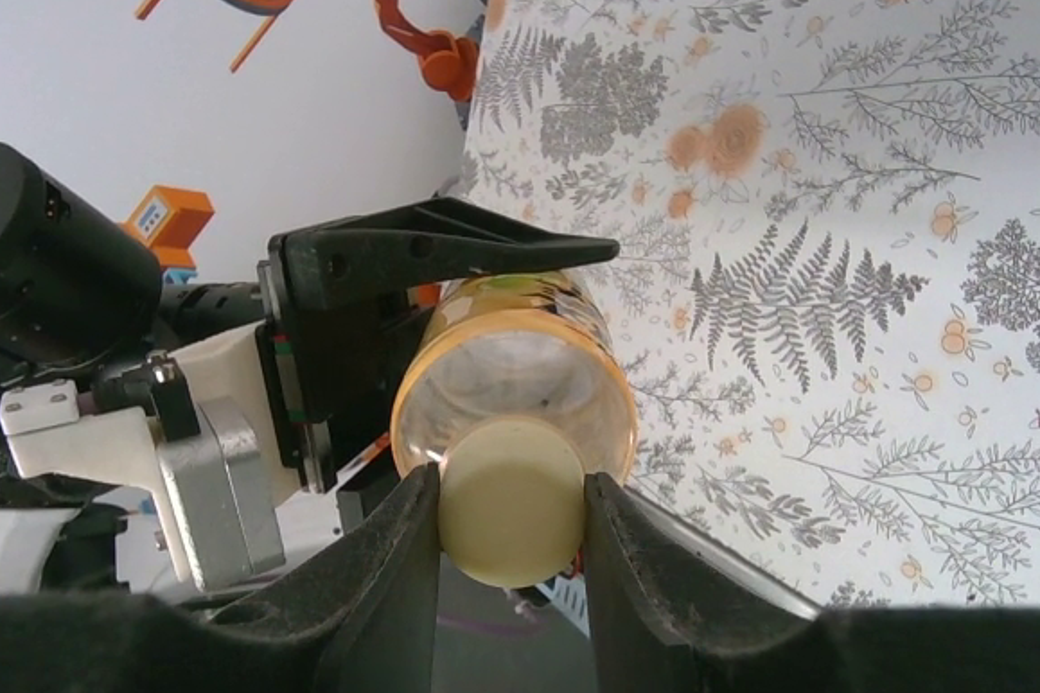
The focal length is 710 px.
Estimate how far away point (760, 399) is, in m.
0.440
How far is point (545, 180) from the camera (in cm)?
63.3
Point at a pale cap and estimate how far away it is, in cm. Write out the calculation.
Pixel: (511, 498)
Edge pixels: (511, 415), (511, 587)
Span in pixels = 587 - 415 = 172 px
Physical span ≈ 3.4 cm
Distance from the camera = focal length · physical span / span in pixels = 710 · 3.4 / 172 = 14.0 cm
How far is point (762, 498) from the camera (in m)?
0.437
